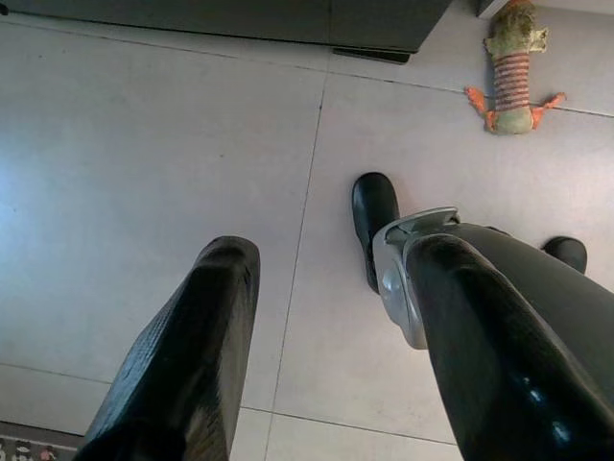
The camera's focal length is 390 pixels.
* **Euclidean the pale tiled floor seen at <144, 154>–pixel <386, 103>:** 0.39 meters
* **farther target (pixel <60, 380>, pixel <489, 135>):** pixel <60, 380>
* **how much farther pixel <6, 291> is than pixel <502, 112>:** 0.10 meters
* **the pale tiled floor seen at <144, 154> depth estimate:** 0.62 meters
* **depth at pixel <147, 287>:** 0.66 meters
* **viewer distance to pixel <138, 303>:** 0.66 meters
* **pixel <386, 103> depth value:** 0.59 meters
